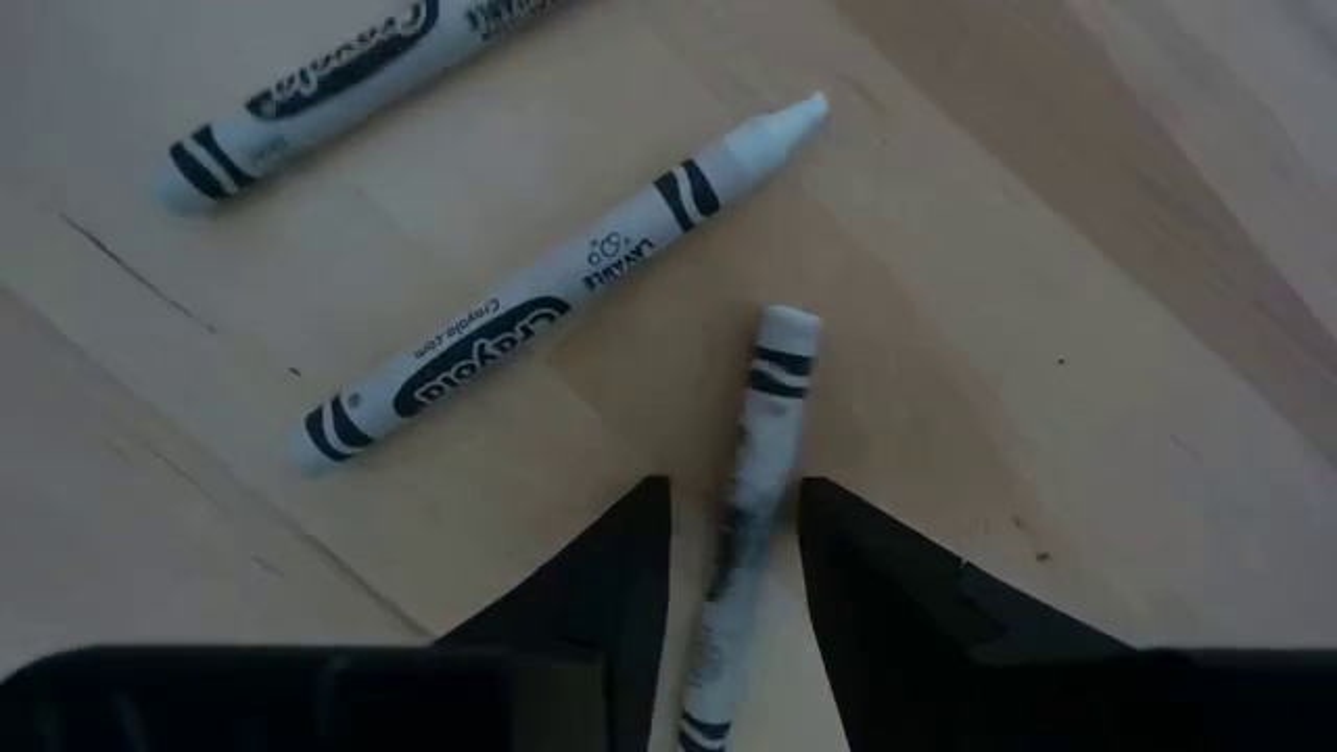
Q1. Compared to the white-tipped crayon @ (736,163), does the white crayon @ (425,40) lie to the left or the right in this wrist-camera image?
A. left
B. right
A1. A

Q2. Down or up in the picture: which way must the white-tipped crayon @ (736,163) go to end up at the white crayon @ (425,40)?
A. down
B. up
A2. B

